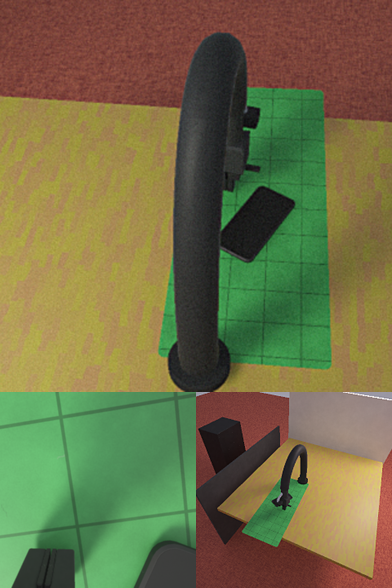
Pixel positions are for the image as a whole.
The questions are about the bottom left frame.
If I'm looking through this camera, how far away is the surface at column 163, row 413?

around 11.1cm

How far from the camera would you say the surface at column 22, row 433 is?

around 10.5cm

how far between the surface at column 45, row 474 and the surface at column 163, row 413

around 6.6cm

distance from camera to the surface at column 165, row 576?

around 11.3cm

Work out how far the surface at column 45, row 474 is from the camera's viewpoint.

around 10.9cm

Find the distance between the surface at column 63, row 418 and the camera.

around 10.6cm

Find the depth of the surface at column 17, row 422.

around 10.4cm

